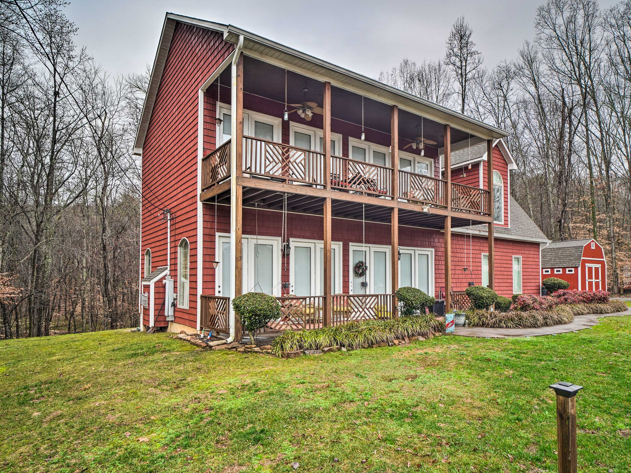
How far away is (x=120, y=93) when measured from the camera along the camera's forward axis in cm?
2071

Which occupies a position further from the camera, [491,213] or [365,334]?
[491,213]

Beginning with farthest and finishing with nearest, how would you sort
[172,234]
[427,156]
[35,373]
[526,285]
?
[526,285]
[427,156]
[172,234]
[35,373]

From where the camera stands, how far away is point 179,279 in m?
11.0

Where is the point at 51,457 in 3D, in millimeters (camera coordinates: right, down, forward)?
(-2375, 1999, 3435)

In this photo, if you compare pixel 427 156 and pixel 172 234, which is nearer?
pixel 172 234

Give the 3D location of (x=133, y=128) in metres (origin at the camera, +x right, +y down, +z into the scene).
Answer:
(-10.41, -6.23, 21.95)

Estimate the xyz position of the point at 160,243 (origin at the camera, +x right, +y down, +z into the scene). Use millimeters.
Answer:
(-5207, 243, 12773)

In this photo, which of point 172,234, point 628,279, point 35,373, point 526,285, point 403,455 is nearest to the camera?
point 403,455

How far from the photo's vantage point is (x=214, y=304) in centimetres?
890

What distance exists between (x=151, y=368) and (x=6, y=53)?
15637mm

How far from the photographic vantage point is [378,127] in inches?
511

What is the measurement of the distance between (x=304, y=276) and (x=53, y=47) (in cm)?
1278

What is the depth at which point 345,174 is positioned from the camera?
33.0 ft

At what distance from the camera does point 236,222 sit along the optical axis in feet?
26.4

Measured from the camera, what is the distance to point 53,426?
418 cm

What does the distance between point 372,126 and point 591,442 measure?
36.7 ft

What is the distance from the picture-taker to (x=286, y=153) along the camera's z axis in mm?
9081

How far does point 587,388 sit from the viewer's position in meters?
4.85

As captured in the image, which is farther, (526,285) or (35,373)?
(526,285)

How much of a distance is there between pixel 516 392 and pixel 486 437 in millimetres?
1540

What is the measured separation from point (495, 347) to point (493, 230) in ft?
25.0

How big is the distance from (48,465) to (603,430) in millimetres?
5295
